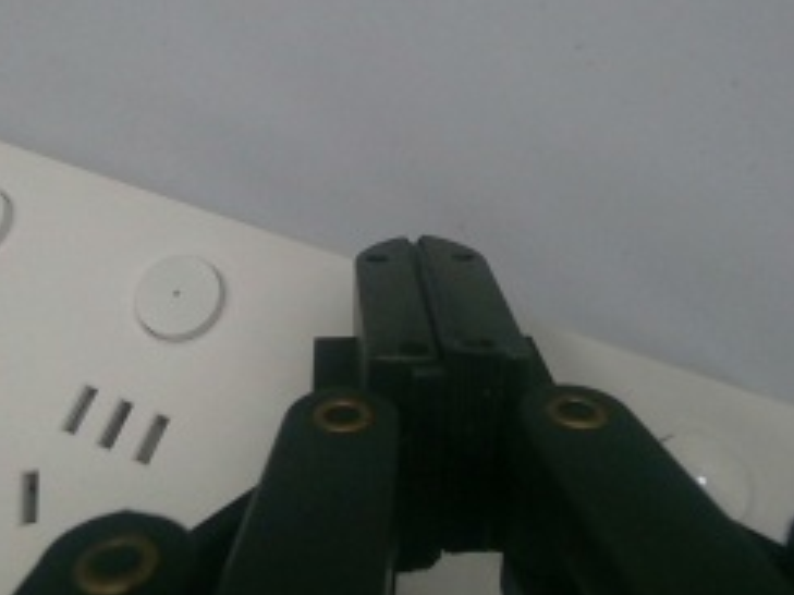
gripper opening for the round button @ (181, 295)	1.4 centimeters
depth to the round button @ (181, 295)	11.5 centimeters
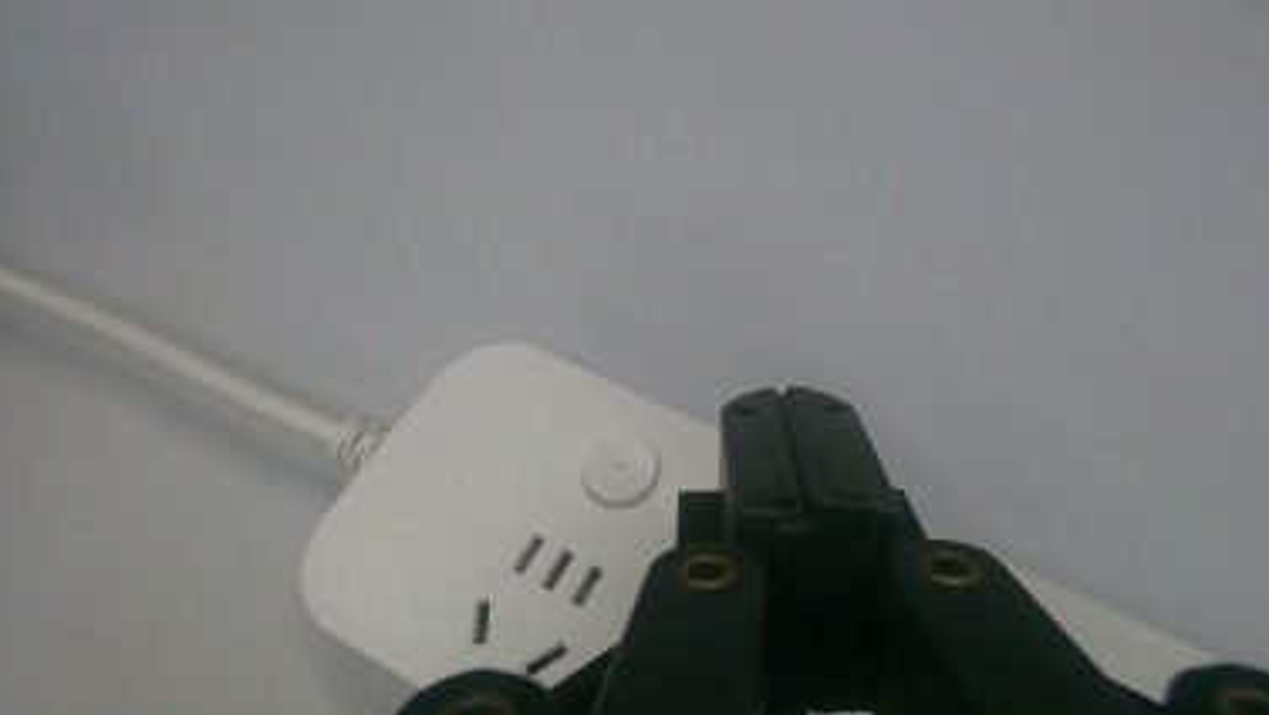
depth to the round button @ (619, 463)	14.1 centimeters
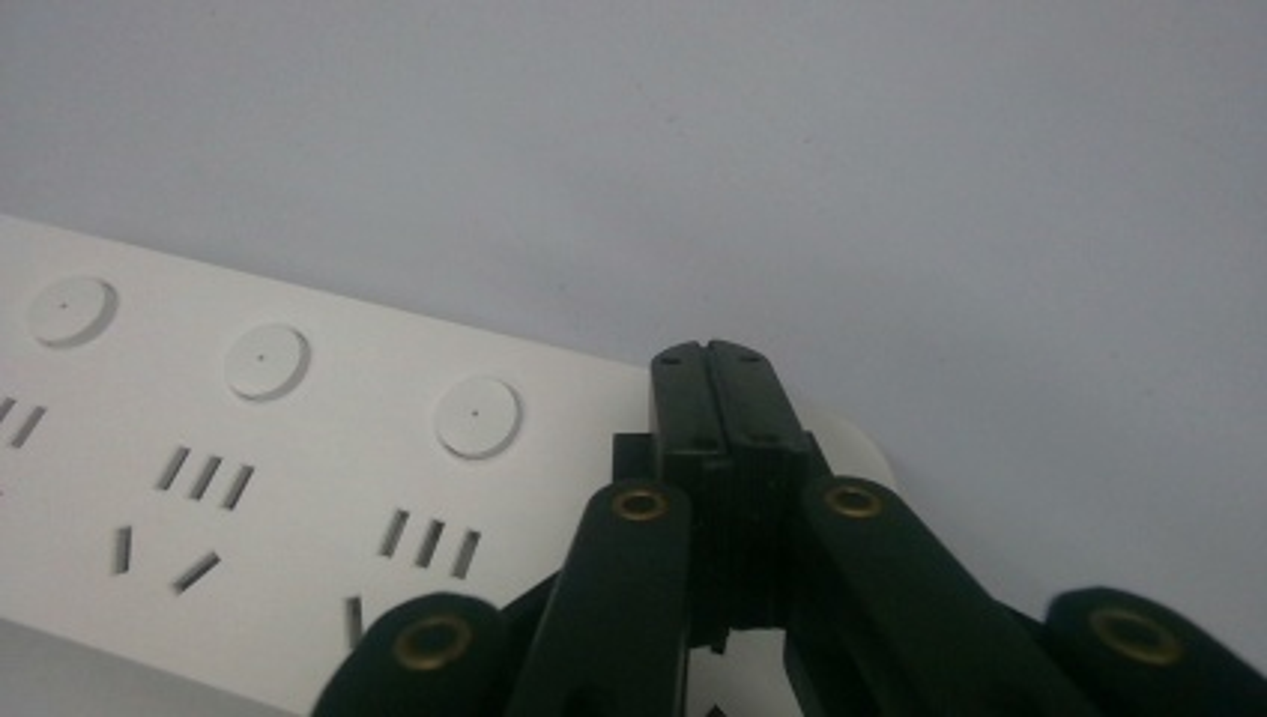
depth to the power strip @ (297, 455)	11.0 centimeters
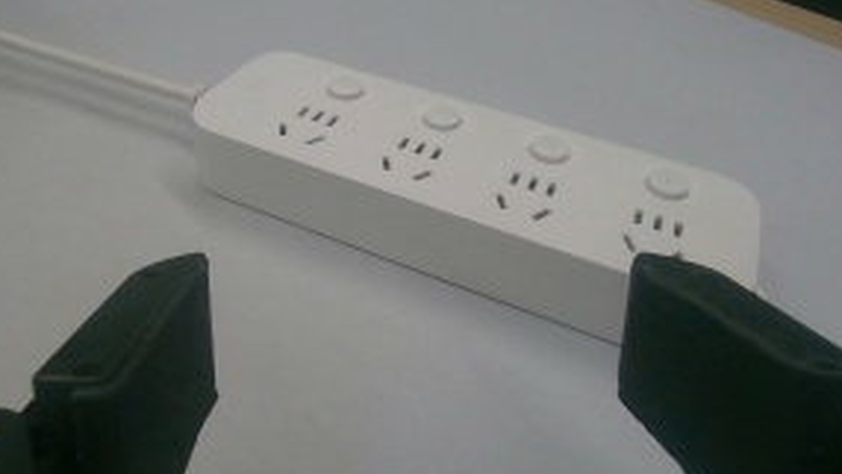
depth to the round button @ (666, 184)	21.7 centimeters
